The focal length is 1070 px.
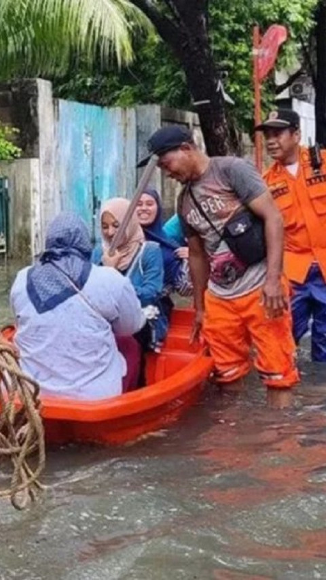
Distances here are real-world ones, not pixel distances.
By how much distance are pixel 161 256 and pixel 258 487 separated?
187cm

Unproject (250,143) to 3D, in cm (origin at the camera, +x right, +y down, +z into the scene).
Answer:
(159, -265, 1928)

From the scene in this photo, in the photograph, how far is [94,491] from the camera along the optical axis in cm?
457

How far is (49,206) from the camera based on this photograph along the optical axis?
13.0 metres

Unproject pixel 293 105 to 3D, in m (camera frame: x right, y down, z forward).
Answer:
(2.78, -3.92, 22.69)

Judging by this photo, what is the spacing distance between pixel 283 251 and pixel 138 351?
39.5 inches

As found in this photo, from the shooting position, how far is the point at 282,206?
6.29 m

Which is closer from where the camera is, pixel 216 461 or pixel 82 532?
pixel 82 532

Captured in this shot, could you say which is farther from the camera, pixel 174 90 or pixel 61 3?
pixel 174 90

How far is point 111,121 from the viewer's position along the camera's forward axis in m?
14.7

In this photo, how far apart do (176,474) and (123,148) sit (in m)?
10.7

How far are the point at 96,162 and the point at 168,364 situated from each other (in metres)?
8.46

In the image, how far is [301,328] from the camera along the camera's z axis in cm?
657

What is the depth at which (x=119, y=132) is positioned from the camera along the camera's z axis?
1499cm

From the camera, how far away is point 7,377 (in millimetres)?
3936

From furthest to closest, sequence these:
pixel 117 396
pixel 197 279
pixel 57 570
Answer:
pixel 197 279
pixel 117 396
pixel 57 570

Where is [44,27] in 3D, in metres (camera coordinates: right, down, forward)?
(-1.32, -2.92, 11.85)

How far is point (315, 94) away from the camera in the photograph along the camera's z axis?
68.8ft

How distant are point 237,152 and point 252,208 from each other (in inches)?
379

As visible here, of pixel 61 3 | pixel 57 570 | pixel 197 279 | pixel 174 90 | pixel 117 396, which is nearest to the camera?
pixel 57 570

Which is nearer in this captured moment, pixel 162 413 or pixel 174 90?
pixel 162 413

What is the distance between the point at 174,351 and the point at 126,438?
117cm

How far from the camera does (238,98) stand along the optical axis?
651 inches
